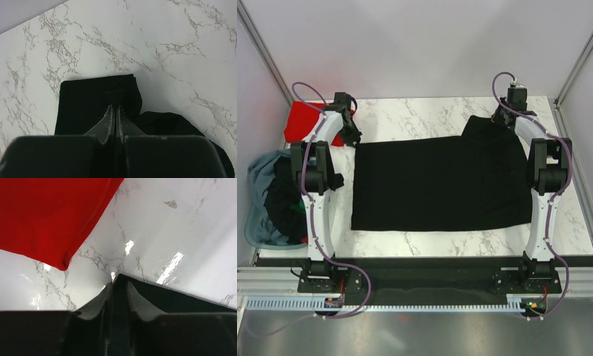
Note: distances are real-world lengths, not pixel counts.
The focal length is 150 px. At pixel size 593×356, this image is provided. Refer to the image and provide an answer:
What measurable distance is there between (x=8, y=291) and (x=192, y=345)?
0.542 feet

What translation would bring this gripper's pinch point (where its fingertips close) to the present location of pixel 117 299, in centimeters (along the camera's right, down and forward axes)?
(-0.2, 1.6, 0.8)

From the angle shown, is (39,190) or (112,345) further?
(112,345)

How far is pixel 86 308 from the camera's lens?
0.272 feet

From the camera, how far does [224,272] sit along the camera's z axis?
164mm

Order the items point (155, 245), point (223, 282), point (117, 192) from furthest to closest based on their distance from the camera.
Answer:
point (223, 282), point (155, 245), point (117, 192)

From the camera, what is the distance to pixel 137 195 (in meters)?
0.113

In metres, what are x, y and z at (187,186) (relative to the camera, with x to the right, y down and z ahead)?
(0.053, -0.065, 0.114)

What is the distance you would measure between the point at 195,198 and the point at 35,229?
0.127 metres

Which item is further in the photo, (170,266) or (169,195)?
(170,266)

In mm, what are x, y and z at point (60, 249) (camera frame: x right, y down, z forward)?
(-46, -14, 110)

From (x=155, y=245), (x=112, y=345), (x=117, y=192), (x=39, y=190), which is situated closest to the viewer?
(x=39, y=190)

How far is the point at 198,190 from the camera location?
11.7cm

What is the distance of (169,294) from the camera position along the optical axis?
6.53 inches

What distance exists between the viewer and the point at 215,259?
0.505ft

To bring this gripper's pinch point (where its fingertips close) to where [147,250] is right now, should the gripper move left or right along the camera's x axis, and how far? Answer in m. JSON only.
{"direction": "right", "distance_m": 0.027}

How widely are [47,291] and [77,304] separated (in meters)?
0.033

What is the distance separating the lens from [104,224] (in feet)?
0.394

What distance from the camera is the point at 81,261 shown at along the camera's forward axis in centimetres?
13.4

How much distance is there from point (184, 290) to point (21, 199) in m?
0.172

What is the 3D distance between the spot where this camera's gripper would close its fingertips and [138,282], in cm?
2.1

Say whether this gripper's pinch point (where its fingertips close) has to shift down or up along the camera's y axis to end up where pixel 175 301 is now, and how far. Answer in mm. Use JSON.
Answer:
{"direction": "down", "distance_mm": 21}

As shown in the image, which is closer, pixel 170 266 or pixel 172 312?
pixel 170 266

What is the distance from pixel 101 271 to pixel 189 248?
0.298 ft

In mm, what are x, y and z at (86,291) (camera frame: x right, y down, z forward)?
(-36, 24, 151)

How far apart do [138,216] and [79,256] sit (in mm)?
62

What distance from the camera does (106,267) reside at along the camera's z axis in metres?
0.140
